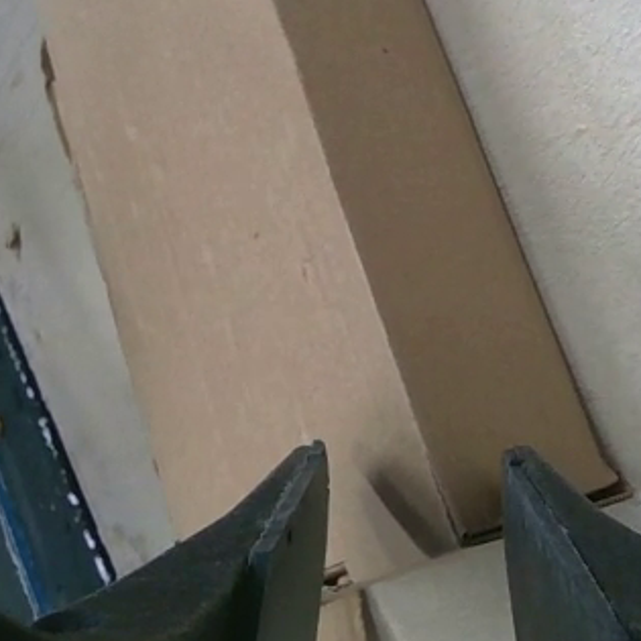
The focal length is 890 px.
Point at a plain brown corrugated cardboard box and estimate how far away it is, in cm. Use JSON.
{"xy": [330, 308], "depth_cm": 16.4}
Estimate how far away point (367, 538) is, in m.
0.159
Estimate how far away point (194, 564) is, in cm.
9.0
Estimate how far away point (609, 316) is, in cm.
18.1
